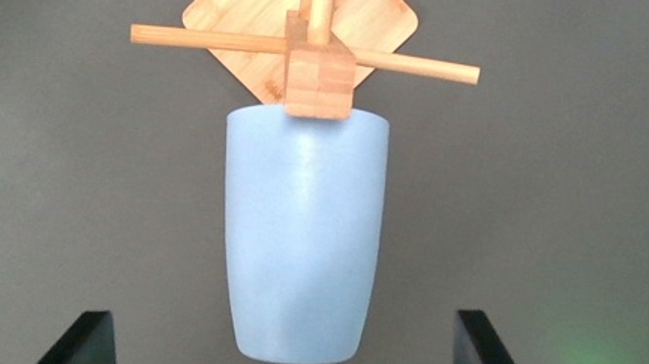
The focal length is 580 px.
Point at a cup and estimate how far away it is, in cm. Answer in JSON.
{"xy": [305, 177], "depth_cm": 24.0}
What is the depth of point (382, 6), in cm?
54.0
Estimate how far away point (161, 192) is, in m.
0.579
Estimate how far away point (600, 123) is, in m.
0.582
